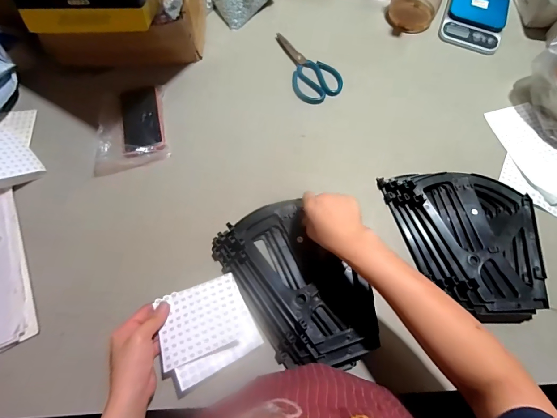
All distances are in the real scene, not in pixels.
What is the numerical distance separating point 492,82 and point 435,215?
0.421m

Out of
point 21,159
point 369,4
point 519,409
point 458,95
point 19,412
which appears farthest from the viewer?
point 369,4

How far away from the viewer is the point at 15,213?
1.979 ft

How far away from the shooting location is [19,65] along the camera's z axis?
2.207ft

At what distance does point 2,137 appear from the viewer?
635mm

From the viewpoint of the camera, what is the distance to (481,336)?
0.351m

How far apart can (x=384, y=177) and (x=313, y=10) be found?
0.495 metres

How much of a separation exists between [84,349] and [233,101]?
510mm

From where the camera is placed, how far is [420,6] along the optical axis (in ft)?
2.538

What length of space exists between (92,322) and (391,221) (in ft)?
1.759

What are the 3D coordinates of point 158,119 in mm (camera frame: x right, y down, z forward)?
(-244, -188, 659)

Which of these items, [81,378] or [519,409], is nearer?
[519,409]

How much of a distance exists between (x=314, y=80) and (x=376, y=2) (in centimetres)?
31.2

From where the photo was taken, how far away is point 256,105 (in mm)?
673

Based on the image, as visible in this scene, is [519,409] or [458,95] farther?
[458,95]

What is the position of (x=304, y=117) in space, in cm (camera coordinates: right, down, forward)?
(5.9, -19.9, 66.7)

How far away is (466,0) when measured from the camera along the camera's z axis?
75.3cm

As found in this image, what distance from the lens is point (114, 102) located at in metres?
0.665

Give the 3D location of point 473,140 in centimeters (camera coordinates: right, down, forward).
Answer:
(42.4, -15.0, 64.8)

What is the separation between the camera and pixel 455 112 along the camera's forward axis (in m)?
0.679

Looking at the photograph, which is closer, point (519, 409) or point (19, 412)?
point (519, 409)

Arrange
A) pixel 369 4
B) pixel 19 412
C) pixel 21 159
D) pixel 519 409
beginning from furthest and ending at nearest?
pixel 369 4 > pixel 21 159 > pixel 19 412 > pixel 519 409

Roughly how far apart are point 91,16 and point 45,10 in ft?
0.220
